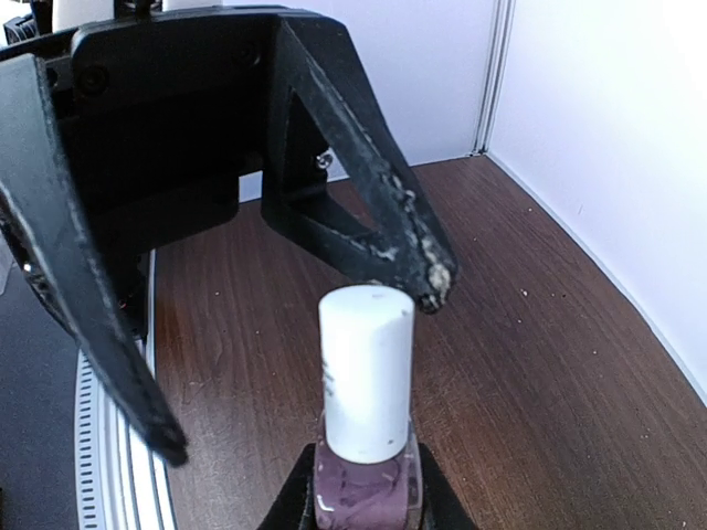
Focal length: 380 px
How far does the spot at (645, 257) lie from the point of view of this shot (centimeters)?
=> About 48.9 cm from the camera.
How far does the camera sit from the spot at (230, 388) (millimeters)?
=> Close to 416 mm.
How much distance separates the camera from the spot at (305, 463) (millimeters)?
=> That's 73 mm.
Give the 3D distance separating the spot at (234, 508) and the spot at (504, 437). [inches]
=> Somewhere around 12.0 in.
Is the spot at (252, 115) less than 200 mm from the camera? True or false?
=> True
